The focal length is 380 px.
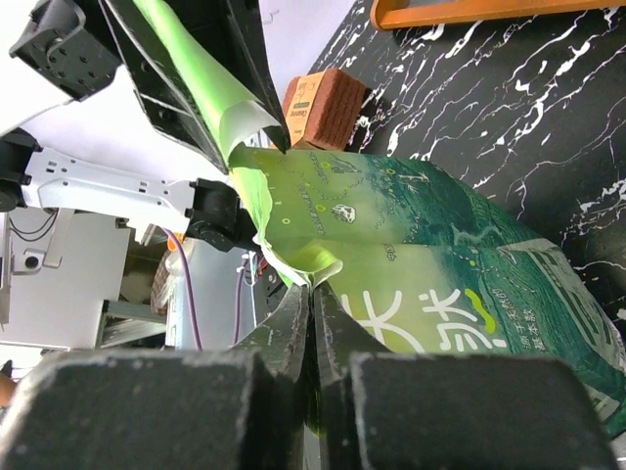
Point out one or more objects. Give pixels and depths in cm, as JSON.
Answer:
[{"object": "pouch", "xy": [440, 284], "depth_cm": 16.5}]

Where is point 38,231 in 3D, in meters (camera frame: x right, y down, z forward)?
(-0.580, -0.016, 0.789)

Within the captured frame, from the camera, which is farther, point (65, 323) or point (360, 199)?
point (65, 323)

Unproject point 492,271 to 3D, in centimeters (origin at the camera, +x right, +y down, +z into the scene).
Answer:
(8.4, 1.5, 18.1)

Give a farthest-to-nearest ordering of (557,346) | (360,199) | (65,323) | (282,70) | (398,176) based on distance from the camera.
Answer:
(65,323), (282,70), (398,176), (360,199), (557,346)

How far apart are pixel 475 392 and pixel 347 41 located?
663 millimetres

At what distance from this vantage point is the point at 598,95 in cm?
27.9

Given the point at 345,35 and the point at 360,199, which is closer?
the point at 360,199

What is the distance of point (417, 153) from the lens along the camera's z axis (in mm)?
417

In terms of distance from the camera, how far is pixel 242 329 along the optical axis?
25.46 inches

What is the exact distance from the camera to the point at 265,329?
94 mm

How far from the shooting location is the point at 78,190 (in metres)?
0.47

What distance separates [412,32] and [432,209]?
35.4 cm

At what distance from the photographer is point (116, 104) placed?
709 millimetres

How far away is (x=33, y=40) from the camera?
0.930ft

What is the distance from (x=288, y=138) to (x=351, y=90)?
334 mm

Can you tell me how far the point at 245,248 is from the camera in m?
0.60

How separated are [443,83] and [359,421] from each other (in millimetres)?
441
